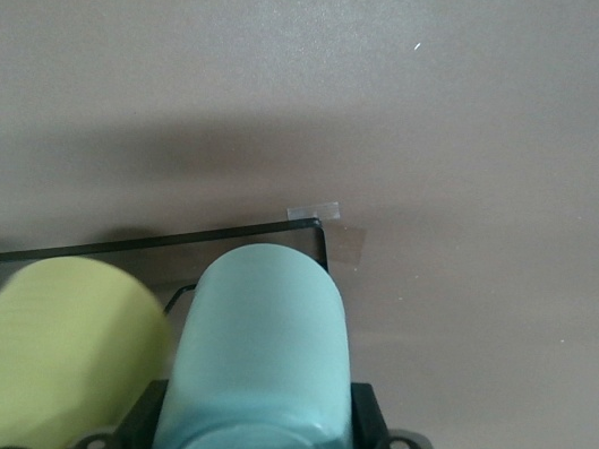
What is the distance between pixel (31,326) and the mint cup @ (256,354), measured point to point?

Approximately 78 mm.

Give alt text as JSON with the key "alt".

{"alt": "Two pastel cups by a black wire rack on a plain grey-brown surface"}

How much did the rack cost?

Can't tell from the photo

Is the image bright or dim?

Somewhat dim, with soft shadows

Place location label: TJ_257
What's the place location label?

TJ_257

